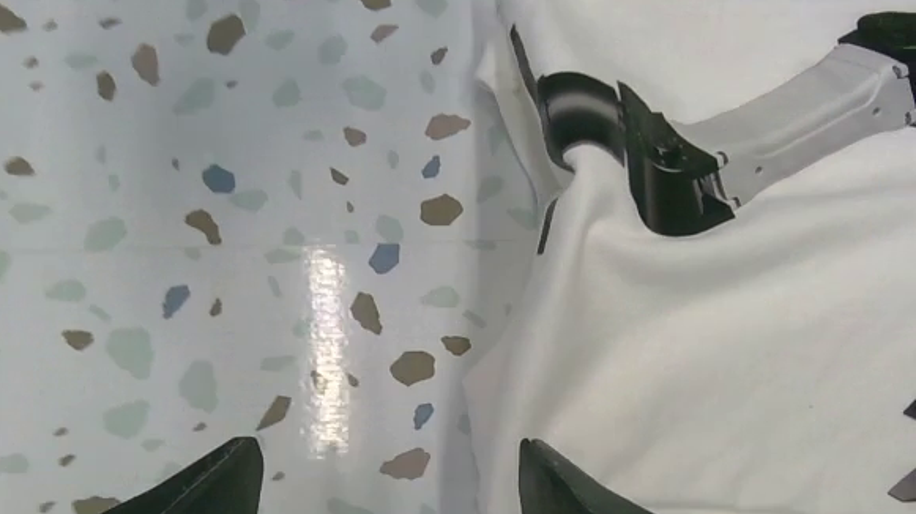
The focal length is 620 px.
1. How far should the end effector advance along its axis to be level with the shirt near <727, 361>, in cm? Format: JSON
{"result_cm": 7.4}
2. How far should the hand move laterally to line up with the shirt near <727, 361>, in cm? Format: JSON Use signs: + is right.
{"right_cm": 12.8}
